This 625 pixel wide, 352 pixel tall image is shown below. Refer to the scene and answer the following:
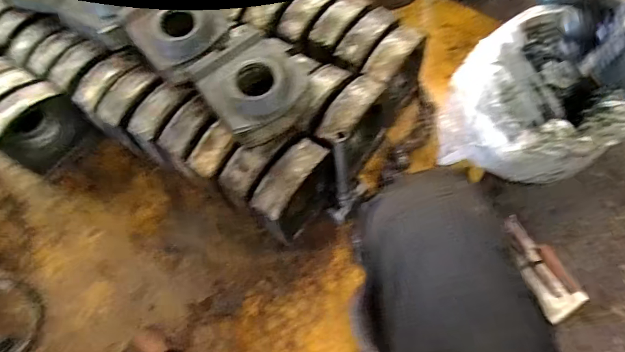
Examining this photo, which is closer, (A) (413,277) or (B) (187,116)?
(A) (413,277)

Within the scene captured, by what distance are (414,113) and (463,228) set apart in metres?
0.678

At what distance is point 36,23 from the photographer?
3.165 feet

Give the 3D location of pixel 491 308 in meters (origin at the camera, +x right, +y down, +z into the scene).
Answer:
(0.137, 0.101, 0.313)

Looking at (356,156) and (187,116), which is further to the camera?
(356,156)

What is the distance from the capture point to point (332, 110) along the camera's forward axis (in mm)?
767

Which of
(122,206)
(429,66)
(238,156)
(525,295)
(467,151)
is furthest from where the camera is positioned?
(429,66)

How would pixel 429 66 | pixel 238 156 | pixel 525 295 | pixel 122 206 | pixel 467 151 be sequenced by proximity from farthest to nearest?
pixel 429 66
pixel 122 206
pixel 467 151
pixel 238 156
pixel 525 295

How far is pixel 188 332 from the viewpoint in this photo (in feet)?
2.547

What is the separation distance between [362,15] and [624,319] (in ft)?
2.546

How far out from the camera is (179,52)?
0.782 m

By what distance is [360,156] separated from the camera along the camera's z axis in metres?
0.883

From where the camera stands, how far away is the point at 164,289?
823 millimetres

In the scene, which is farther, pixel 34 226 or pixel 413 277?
pixel 34 226

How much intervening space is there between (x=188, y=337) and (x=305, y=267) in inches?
10.13

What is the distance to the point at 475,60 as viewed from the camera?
84.1 cm

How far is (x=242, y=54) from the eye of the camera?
73.4cm

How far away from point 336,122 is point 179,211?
409 millimetres

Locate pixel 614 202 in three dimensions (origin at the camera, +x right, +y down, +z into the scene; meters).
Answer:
(0.627, 0.056, 0.849)

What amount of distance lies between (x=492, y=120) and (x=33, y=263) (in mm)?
975

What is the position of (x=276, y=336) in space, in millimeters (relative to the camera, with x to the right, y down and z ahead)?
(-67, 299, 762)

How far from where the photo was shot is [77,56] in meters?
0.903

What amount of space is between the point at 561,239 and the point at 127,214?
0.920 m
